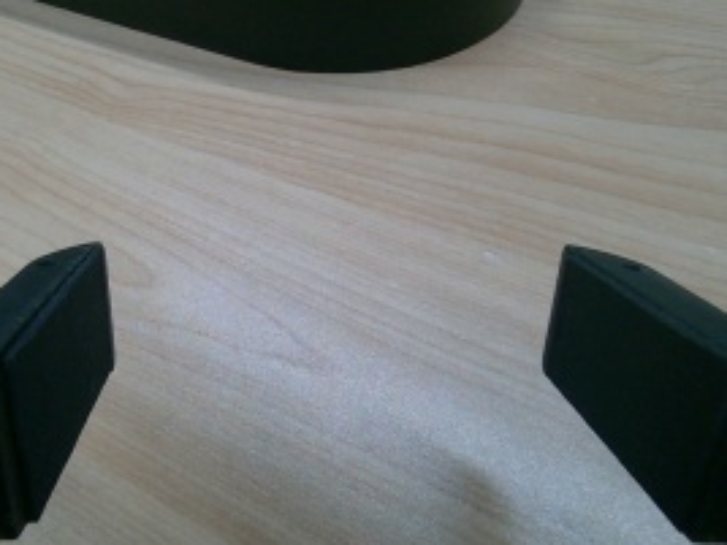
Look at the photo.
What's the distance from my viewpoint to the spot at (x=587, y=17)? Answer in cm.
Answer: 22.7 centimetres, roughly.
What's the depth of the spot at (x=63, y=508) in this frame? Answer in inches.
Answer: Approximately 4.4 inches.
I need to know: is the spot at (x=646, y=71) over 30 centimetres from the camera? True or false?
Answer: false
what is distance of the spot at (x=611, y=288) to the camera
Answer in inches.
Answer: Close to 3.5 inches.
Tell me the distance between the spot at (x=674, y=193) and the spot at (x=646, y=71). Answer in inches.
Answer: About 2.3 inches.
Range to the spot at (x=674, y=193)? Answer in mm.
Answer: About 174 millimetres from the camera.
